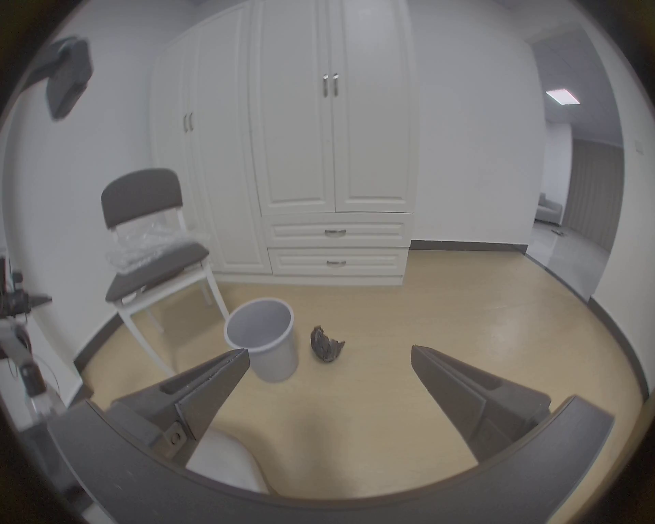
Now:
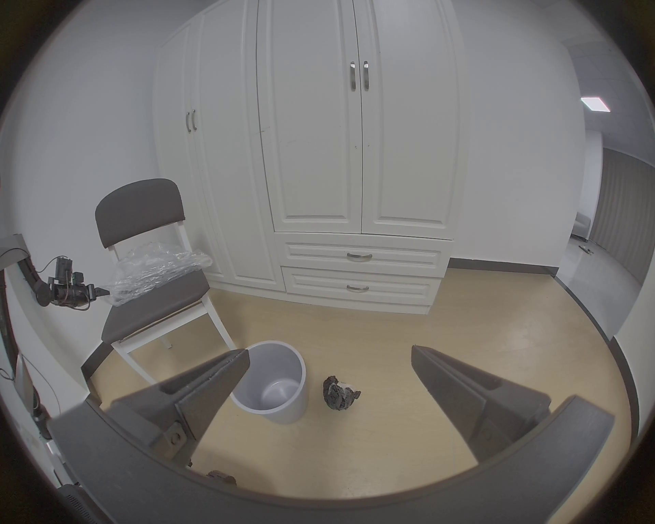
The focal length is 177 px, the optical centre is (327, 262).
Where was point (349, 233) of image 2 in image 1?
[325, 212]
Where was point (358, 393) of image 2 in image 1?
[343, 343]
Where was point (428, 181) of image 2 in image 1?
[387, 165]
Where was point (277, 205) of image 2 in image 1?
[263, 192]
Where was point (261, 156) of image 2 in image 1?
[250, 151]
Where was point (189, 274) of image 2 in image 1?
[187, 247]
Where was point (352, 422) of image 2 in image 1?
[340, 373]
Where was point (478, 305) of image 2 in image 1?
[448, 276]
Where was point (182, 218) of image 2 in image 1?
[180, 204]
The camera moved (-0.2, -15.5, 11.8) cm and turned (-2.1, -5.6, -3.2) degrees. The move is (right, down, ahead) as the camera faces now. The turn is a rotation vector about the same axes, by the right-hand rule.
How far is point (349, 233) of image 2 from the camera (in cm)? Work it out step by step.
In image 1: (325, 212)
Lens distortion: small
Without the rotation = (325, 212) rotated by (2.1, 5.6, 3.2) degrees = (345, 205)
Shift in y = 205 - 233 = -28 px
Pixels from centre = 205 - 262 = -57 px
Depth = (focal length × move down - pixels from centre × move ahead) / shift = (177 × (-15.5) - (-57) × 11.8) / (-28) = (-2743.5 - (-672.6)) / (-28) = -2070.9 / (-28) = 74.0 cm
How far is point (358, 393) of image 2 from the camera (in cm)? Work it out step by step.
In image 1: (343, 343)
Lens distortion: too large to triangulate
Depth ≈ 49.5 cm
